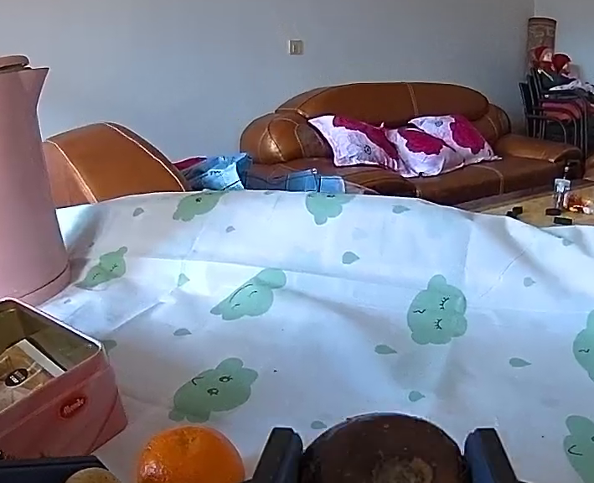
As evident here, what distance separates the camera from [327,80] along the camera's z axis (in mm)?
3090

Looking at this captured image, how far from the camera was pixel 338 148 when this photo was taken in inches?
98.22

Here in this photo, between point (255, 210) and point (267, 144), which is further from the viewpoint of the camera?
point (267, 144)

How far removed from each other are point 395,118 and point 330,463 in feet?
10.027

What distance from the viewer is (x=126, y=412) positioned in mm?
274

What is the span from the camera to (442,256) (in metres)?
0.377

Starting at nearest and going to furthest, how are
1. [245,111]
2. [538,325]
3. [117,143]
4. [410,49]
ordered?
1. [538,325]
2. [117,143]
3. [245,111]
4. [410,49]

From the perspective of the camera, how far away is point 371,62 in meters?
3.227

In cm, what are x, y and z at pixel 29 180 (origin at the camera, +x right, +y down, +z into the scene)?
(-24.8, -6.2, 42.9)

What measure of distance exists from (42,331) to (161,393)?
0.328 ft

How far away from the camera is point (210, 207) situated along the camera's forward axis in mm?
483

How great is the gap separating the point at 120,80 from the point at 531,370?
8.359ft

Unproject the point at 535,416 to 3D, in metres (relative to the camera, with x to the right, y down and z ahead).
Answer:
(0.124, 0.090, 0.237)

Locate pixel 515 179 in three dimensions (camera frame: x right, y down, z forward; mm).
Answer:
(1225, -380, 2730)

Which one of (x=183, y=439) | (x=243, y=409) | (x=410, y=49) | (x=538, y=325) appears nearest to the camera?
(x=183, y=439)

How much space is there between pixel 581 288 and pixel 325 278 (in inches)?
7.51

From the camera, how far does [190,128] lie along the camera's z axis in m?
2.696

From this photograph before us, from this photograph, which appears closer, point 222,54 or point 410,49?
point 222,54

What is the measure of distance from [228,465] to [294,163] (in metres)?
2.344

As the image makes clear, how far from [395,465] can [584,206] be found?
1.929 meters

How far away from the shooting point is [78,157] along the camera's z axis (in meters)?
1.411

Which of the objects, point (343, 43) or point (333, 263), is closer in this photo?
point (333, 263)

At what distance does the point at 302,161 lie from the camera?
251.7 centimetres
